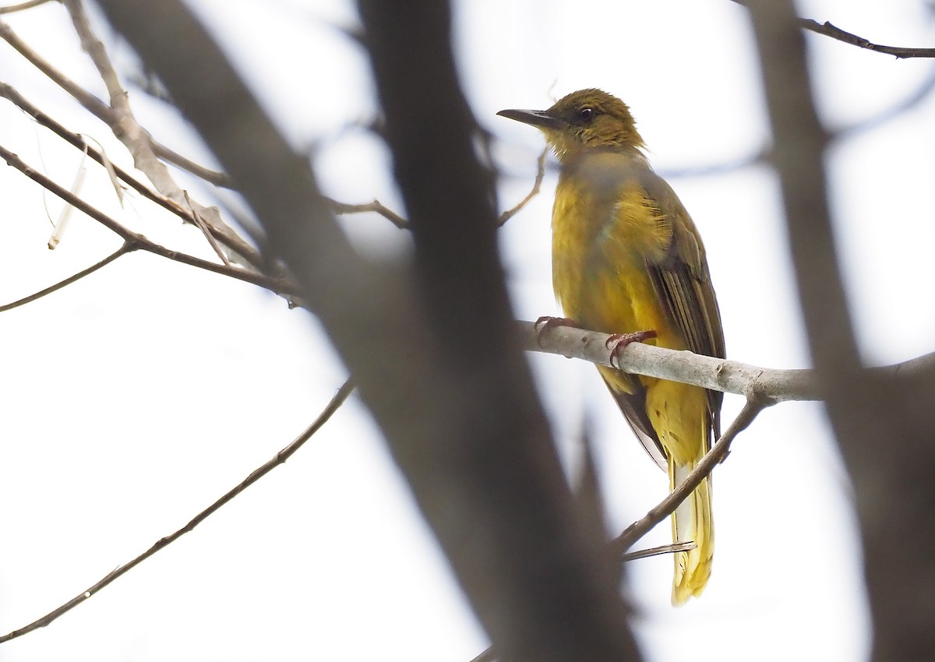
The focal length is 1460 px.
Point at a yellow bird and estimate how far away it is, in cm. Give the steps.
Pixel: (636, 292)
Opposite edges: (583, 89), (703, 587)
Size in the image = √((703 - 583)² + (587 - 89)²) = 512 px
Physical size ≈ 21.0 cm
Depth = focal length · physical size / size in the image = 1460 · 21.0 / 512 = 59.9 cm
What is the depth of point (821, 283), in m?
0.301
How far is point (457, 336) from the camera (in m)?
0.281
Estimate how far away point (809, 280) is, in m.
0.301
